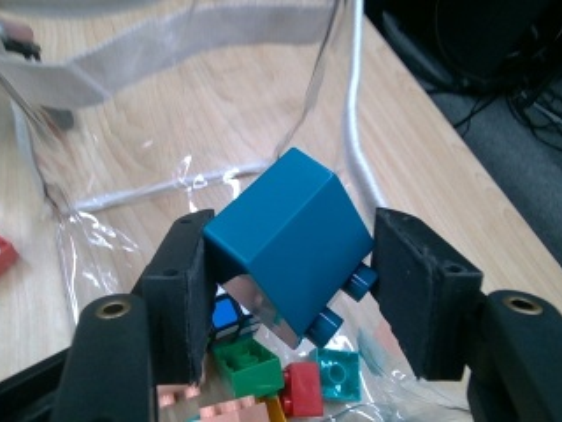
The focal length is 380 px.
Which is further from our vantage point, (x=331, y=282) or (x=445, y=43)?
(x=445, y=43)

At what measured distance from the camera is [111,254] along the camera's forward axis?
0.939 ft

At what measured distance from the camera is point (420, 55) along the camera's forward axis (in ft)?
5.258

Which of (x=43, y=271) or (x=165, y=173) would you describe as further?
(x=165, y=173)

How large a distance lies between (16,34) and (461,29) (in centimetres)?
151.8

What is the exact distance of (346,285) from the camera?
9.5cm

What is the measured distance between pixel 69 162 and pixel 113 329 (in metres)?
0.310

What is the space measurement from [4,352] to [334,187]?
0.262m

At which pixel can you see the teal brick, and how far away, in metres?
(287, 241), 0.083 metres

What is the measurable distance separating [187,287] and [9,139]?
339 mm

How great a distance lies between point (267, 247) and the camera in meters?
0.080

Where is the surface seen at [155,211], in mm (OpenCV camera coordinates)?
(-105, 1, 313)

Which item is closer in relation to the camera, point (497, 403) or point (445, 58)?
point (497, 403)

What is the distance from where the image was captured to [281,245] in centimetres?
8.2

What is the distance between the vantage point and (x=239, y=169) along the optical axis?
351mm

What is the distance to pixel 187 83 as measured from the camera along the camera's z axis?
0.396m

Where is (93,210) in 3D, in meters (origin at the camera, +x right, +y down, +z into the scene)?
(-0.150, -0.001, 0.299)

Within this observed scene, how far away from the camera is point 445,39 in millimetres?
1480
